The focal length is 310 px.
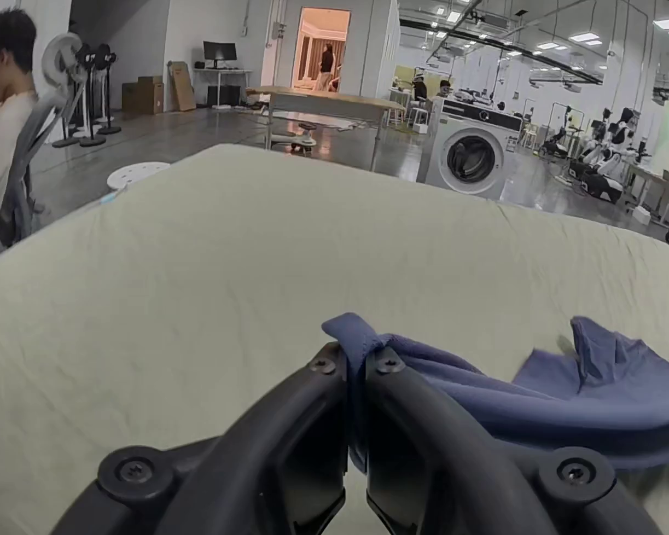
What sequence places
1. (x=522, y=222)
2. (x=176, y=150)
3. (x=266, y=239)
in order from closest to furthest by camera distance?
(x=266, y=239)
(x=522, y=222)
(x=176, y=150)

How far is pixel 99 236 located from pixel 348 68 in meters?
6.82

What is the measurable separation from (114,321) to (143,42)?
19.030 ft

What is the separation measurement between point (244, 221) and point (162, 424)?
418 millimetres

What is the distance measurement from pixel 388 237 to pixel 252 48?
21.559 feet

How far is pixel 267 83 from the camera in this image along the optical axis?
5.85 meters

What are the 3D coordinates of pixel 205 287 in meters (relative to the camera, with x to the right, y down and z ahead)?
(-0.182, 0.033, 0.419)

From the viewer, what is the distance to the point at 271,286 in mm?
447

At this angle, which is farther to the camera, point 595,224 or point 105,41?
point 105,41

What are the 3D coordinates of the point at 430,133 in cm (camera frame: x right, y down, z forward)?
(70.6, -96.6, 204.2)

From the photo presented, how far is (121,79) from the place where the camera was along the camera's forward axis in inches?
157.02

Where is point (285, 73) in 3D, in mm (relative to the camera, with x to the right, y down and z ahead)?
(-1198, -4348, 6024)

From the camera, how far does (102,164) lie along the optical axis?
2161mm

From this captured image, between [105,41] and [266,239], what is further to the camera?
[105,41]

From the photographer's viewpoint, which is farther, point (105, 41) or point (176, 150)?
point (105, 41)

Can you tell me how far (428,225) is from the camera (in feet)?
2.29

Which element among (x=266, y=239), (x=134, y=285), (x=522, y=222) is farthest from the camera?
(x=522, y=222)

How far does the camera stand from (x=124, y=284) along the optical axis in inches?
15.18

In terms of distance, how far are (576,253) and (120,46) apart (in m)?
6.60

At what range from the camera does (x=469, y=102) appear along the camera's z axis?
1.79m

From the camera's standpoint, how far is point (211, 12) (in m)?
4.19

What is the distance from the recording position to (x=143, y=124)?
138.63 inches

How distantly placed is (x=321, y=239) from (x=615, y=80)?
7.84 m
